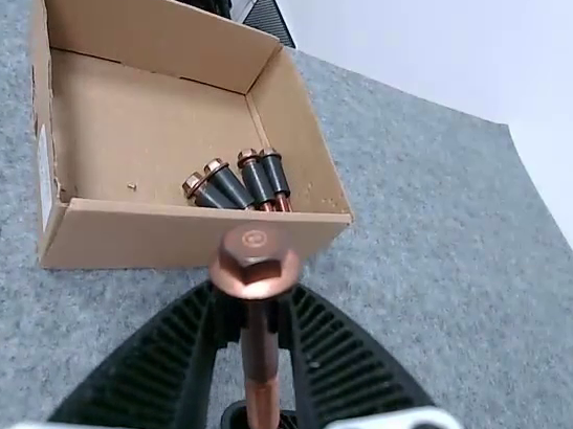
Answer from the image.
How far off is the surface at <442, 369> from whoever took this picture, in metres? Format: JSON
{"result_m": 0.372}
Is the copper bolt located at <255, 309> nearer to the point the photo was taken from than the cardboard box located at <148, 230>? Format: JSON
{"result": true}
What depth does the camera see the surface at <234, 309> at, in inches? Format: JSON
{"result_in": 4.6}
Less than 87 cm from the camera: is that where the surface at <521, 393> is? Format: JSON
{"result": true}
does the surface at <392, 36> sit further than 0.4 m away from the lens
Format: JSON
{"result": true}
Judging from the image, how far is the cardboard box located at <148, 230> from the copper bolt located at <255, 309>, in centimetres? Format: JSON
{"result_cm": 15.3}
